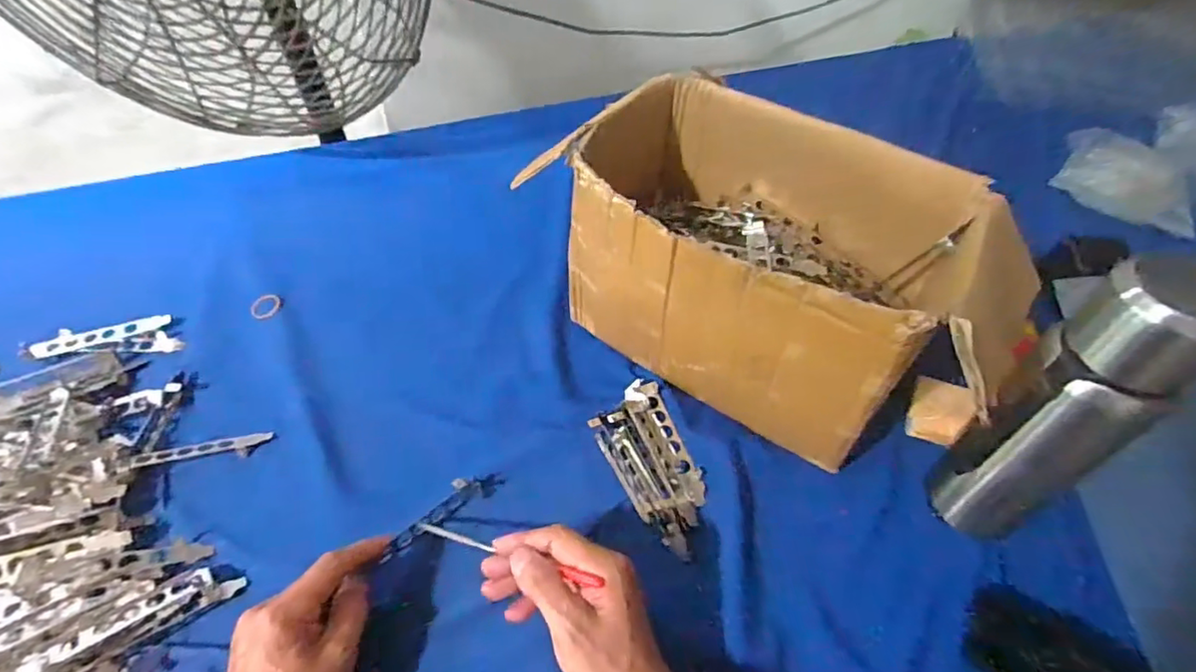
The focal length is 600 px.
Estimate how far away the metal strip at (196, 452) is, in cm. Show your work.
Opposite edges: (122, 464), (270, 440)
Real size ~ 13.1 cm
Size in pixels = sqrt((270 - 122)**2 + (464 - 440)**2) = 150 px
Distance from the camera = focal length * real size / size in pixels = 600 * 13.1 / 150 = 52.4 cm
